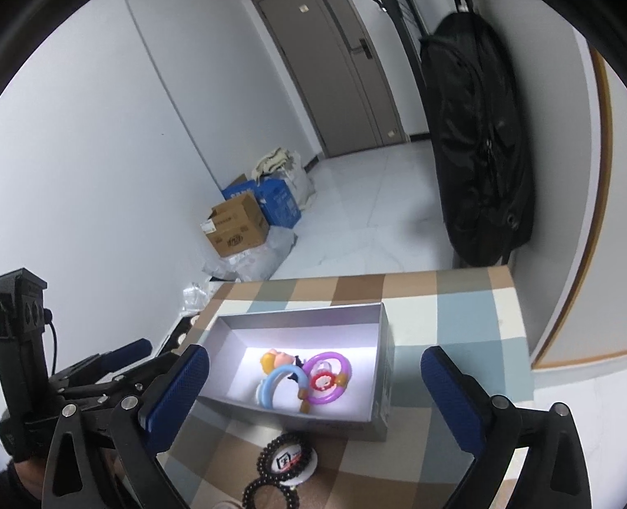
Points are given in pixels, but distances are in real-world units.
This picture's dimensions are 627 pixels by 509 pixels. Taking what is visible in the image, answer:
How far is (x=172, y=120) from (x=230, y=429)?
138.6 centimetres

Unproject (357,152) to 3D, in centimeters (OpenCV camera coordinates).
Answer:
(42.9, -102.2, 235.5)

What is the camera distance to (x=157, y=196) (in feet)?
3.272

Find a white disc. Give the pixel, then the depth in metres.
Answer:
(289, 461), 0.154 metres

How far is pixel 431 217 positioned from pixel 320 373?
3.506 ft

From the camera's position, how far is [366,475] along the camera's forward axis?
13.3cm

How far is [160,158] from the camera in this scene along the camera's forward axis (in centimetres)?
100.5

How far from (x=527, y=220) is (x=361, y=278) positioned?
0.301 metres

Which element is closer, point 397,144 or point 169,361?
point 169,361

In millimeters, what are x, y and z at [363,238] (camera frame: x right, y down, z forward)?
(228, -77, 1156)

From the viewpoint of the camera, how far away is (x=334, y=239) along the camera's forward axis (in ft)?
4.034

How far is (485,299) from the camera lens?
0.696ft

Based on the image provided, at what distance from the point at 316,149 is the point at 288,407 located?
2.551 m

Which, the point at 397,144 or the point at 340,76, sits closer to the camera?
the point at 340,76

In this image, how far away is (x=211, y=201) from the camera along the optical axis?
1289 mm

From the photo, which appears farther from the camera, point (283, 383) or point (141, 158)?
point (141, 158)

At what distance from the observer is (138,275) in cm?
89.9

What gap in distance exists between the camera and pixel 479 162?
0.952 ft
